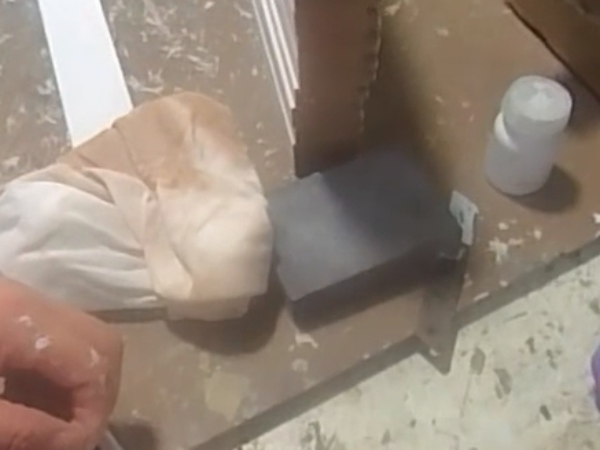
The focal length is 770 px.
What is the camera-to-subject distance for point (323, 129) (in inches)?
16.92

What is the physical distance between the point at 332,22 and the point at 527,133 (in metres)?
0.13

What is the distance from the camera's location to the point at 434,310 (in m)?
0.40

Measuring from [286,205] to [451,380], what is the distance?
128 mm

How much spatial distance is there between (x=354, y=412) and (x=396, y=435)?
23 millimetres

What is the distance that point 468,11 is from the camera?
54.0 centimetres

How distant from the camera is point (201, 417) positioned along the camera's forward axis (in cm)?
37.5

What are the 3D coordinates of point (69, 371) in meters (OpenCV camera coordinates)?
(-0.089, 0.057, 0.295)

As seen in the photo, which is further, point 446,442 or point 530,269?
point 530,269

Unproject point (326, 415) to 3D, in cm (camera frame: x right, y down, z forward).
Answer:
(1.3, 9.6, 38.8)

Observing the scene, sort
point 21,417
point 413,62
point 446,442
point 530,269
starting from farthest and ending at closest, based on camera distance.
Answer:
point 413,62
point 530,269
point 446,442
point 21,417

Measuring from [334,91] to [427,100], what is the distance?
114mm

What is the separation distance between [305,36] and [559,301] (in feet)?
0.66

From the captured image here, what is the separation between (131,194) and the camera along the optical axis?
0.41m

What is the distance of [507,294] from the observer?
415 millimetres

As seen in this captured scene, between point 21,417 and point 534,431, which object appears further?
point 534,431

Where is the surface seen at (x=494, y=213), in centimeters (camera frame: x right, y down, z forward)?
(11.1, -0.7, 43.8)

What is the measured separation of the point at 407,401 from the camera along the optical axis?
392mm

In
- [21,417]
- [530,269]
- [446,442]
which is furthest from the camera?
[530,269]

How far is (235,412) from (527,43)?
31.5 cm

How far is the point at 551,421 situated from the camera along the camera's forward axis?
383mm

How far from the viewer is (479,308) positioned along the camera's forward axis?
1.356ft
